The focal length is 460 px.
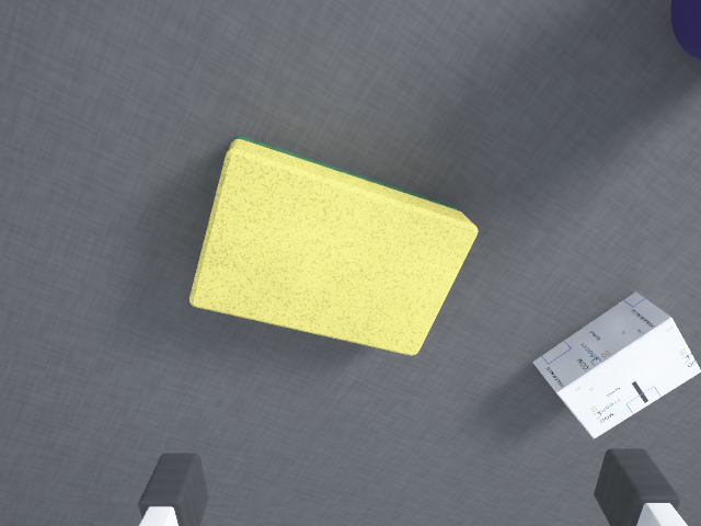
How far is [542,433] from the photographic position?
316mm

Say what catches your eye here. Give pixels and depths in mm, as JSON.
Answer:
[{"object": "sponge", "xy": [326, 250], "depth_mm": 203}, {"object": "box", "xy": [618, 364], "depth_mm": 256}]

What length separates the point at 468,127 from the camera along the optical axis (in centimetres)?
21.7

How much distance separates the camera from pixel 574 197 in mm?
240

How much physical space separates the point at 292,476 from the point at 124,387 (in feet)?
0.399

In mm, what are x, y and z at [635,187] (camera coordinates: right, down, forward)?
(150, -39, 243)

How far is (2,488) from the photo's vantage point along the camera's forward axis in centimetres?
27.4

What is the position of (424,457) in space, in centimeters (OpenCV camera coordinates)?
(5.0, 13.0, 31.1)

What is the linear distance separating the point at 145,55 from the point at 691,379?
1.228 ft

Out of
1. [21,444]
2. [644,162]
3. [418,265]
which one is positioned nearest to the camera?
[418,265]

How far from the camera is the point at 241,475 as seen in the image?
0.969ft

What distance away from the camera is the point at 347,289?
0.699 feet

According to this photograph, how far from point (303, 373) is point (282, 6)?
185 mm

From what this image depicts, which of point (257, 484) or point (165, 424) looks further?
point (257, 484)

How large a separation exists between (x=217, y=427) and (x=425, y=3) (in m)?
0.248

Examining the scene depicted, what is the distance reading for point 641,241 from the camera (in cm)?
25.8

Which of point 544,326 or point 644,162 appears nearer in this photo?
point 644,162

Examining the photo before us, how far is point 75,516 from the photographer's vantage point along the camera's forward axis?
29.2 cm
